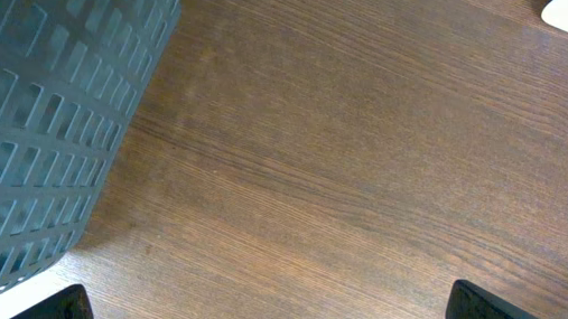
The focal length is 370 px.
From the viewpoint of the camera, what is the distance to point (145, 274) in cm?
37.3

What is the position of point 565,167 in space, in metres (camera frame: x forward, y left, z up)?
(0.397, -0.302, -0.009)

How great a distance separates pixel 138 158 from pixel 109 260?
0.11 meters

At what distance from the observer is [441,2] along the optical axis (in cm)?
41.6

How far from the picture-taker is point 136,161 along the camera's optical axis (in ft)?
1.27

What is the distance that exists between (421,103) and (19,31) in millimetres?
360

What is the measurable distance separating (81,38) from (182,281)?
254 mm

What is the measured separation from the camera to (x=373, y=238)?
384 mm

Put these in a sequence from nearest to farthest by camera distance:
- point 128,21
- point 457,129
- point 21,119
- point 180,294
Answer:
point 21,119, point 128,21, point 180,294, point 457,129

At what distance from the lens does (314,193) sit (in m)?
0.39

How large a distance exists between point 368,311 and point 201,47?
13.22 inches

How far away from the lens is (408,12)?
414 millimetres

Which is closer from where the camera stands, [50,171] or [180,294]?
[50,171]

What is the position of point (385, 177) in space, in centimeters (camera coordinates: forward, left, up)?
(39.2, -10.9, -1.9)

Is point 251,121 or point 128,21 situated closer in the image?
point 128,21

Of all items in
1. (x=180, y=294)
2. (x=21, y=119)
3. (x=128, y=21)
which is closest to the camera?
(x=21, y=119)

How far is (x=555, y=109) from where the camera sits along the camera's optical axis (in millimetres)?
405

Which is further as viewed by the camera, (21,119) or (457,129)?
(457,129)

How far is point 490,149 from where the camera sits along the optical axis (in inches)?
15.67

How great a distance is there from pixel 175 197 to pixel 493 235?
0.34 meters

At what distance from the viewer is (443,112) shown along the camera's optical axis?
0.40m

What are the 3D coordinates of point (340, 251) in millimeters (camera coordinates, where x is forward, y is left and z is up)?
(382, -59, -97)

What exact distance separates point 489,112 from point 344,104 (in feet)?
0.52
